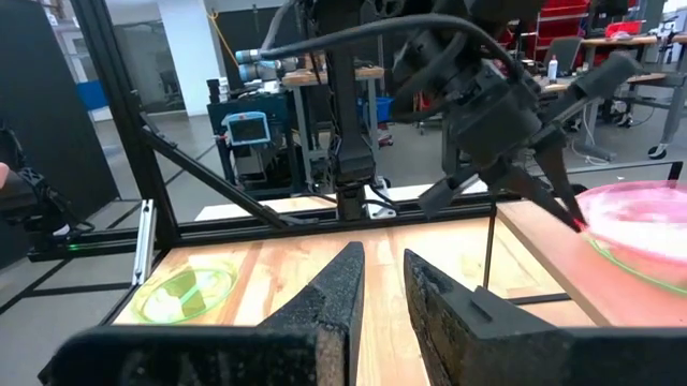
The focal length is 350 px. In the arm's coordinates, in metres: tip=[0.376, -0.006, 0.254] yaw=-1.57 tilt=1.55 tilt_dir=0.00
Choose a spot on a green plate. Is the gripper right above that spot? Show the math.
Green plate: at (629, 261)
Spot straight below the gripper: below the image
Offset right in the image ≈ 0.204 m
Offset up in the image ≈ 0.142 m
Image right, in the arm's axes = (cos(yaw), sin(yaw)) = (cos(-1.57), sin(-1.57)) = (0.001, -1.000)
Image up, in the arm's axes = (-sin(yaw), cos(yaw)) = (1.000, 0.001)
Move = offset right · image right + offset up · image up = 0.204 · (0.001, -1.000) + 0.142 · (1.000, 0.001) = (0.142, -0.204) m
New position = tip + move = (0.376, -0.006) + (0.142, -0.204) = (0.518, -0.210) m
Length of the move = √(0.142² + (-0.204)²) = 0.249 m
Lined up (within 0.02 m)? 0.249 ≥ 0.02, so no
